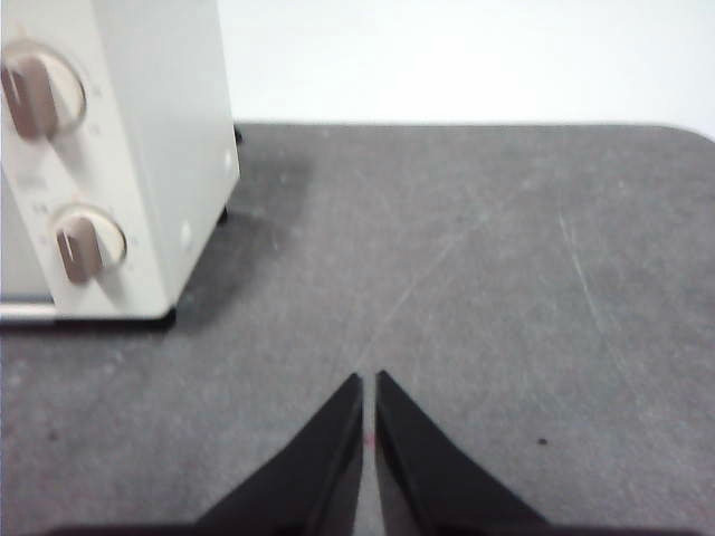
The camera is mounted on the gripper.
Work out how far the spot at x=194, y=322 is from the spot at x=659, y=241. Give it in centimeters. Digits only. 38.4
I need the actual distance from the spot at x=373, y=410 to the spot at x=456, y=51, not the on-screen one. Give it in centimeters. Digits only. 53.3
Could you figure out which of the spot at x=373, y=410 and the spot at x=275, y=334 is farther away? spot at x=275, y=334
